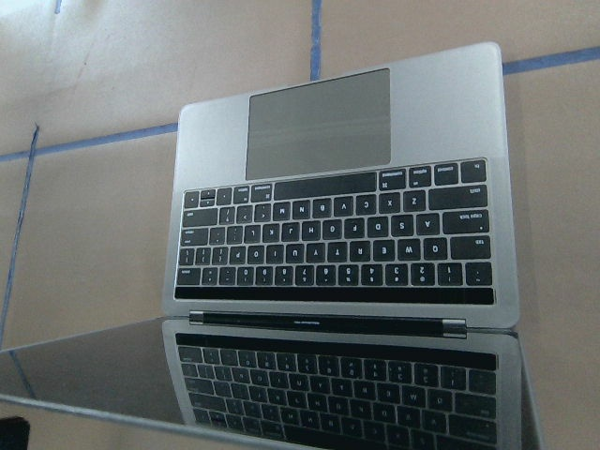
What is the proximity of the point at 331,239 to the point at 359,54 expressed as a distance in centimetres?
17.0

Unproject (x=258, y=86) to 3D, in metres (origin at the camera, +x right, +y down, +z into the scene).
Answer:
(-0.043, -0.136, 0.430)

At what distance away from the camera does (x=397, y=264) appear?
1.068 ft

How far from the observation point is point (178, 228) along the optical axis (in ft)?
1.386

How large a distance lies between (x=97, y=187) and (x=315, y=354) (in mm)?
382

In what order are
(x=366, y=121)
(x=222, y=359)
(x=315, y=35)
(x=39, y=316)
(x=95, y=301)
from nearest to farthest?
(x=222, y=359)
(x=366, y=121)
(x=315, y=35)
(x=95, y=301)
(x=39, y=316)

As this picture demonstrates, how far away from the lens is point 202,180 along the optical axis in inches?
16.64

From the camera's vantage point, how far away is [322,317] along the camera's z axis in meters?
0.342

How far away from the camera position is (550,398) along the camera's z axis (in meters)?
0.276

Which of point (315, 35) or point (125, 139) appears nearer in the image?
point (315, 35)

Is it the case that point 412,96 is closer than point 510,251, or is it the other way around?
point 510,251

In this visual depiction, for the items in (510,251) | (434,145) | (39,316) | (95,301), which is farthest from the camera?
(39,316)

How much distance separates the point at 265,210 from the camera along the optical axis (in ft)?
1.262

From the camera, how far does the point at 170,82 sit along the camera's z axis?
0.483 metres

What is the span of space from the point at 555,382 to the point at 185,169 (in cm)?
35.7

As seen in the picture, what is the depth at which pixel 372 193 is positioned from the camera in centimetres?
34.6

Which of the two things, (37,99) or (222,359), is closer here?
(222,359)

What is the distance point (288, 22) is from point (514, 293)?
1.063ft

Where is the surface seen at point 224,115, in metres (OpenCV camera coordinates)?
(-0.076, -0.107, 0.429)

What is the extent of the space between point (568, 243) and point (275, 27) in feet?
1.078

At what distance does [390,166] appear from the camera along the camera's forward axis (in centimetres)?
34.5

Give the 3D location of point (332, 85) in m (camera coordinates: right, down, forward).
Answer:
(0.028, -0.122, 0.384)

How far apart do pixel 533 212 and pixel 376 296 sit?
126mm
